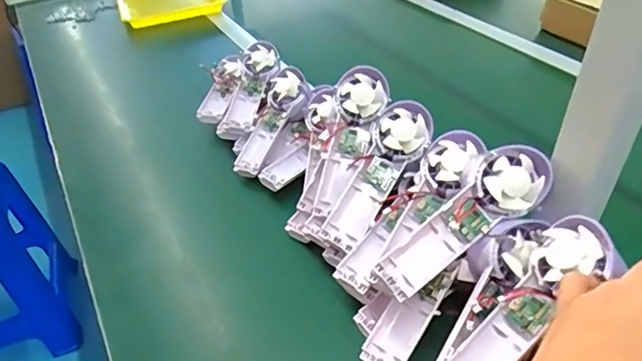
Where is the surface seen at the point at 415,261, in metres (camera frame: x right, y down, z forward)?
(0.085, 0.073, 0.458)

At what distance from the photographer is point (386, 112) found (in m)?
0.557

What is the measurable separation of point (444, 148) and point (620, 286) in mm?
227

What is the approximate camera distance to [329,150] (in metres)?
0.568

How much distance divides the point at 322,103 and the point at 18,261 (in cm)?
116.4

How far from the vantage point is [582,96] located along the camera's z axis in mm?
396

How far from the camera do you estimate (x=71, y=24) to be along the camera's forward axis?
1178 millimetres

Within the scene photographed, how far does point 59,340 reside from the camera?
1.216 meters

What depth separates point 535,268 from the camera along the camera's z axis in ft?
1.374

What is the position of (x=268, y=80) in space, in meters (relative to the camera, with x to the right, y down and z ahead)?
(-0.080, -0.153, 0.762)

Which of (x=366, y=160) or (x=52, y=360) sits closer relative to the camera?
(x=366, y=160)

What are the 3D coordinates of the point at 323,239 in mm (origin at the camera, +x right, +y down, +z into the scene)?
(3, 63, 536)

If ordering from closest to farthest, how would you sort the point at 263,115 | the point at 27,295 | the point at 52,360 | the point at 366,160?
the point at 366,160 < the point at 263,115 < the point at 52,360 < the point at 27,295

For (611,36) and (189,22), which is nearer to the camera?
(611,36)

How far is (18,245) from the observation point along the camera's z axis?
4.402ft

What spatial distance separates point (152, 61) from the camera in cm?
114.5

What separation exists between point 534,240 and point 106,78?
1.013 m

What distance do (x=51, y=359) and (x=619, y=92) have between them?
134.7 cm

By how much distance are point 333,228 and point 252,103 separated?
28.9 cm

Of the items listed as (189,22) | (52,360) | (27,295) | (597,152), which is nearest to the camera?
(597,152)

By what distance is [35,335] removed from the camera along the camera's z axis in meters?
1.177

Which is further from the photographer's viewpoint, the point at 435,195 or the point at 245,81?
the point at 245,81

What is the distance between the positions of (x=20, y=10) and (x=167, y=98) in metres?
0.449
